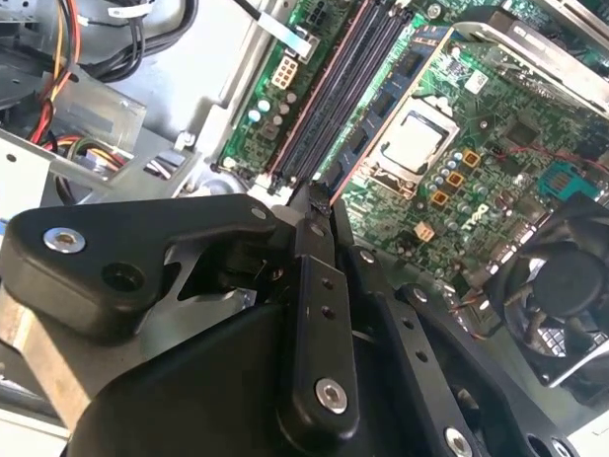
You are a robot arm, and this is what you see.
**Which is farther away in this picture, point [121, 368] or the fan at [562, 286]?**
The fan at [562, 286].

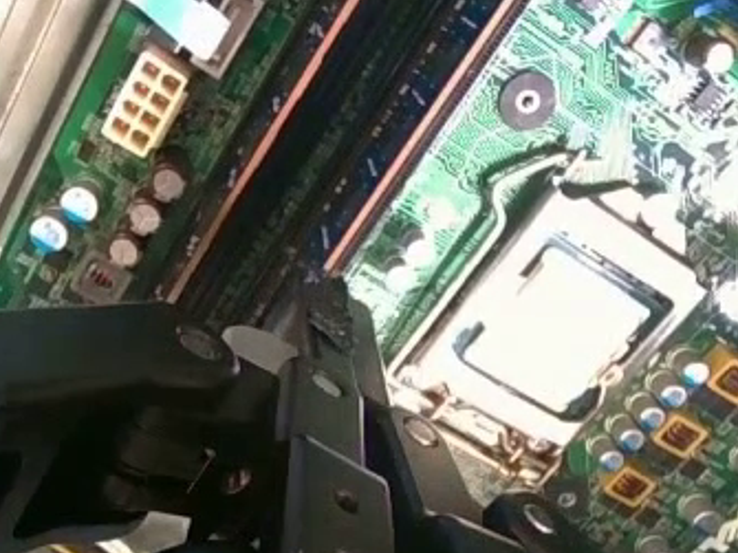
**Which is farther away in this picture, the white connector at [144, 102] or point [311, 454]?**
The white connector at [144, 102].

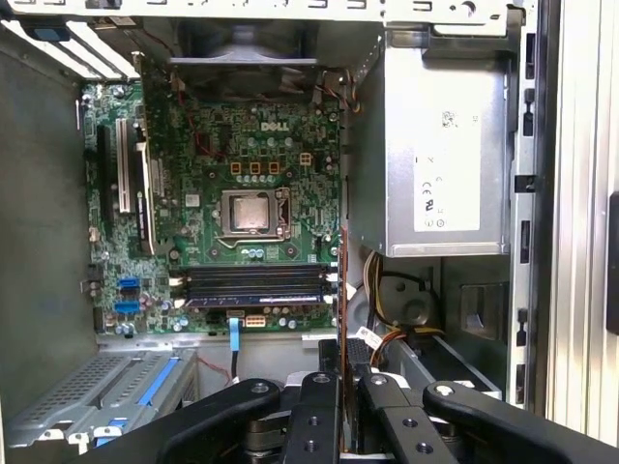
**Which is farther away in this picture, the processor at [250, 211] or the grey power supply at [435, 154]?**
The processor.

